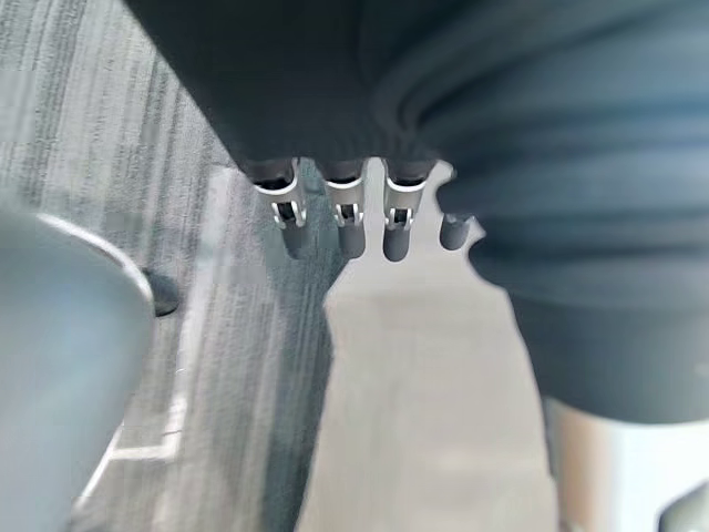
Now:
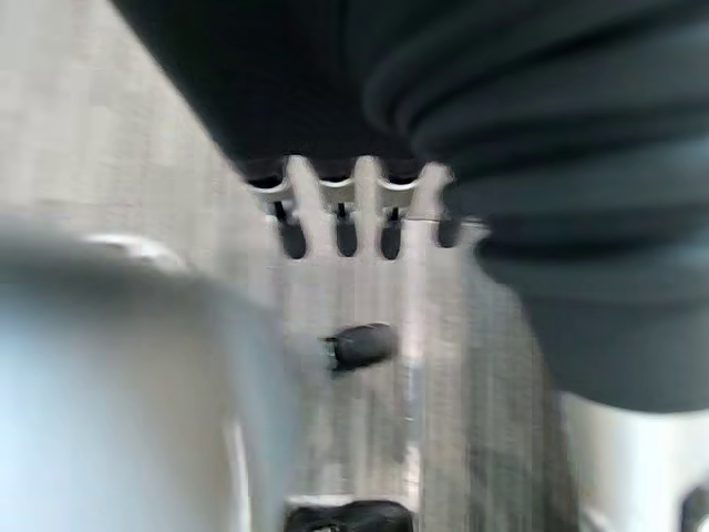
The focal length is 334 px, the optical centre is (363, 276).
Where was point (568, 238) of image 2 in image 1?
on the gripper
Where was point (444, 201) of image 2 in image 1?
on the gripper
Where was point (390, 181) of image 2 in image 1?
on the gripper
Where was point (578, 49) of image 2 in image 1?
on the gripper
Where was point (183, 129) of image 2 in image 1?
out of view
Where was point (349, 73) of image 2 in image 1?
on the gripper
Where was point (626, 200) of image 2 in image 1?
on the gripper
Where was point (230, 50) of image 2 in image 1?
on the gripper
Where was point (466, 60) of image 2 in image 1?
on the gripper
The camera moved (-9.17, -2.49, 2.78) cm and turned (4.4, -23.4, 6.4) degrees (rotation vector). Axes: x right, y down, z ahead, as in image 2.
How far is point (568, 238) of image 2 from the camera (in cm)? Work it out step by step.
Match in image 1: it moves with the camera, so can't triangulate
Depth by eye ~ 5.7 cm
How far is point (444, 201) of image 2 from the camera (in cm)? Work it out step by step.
Match in image 1: it moves with the camera, so can't triangulate
Depth by eye ~ 7.5 cm
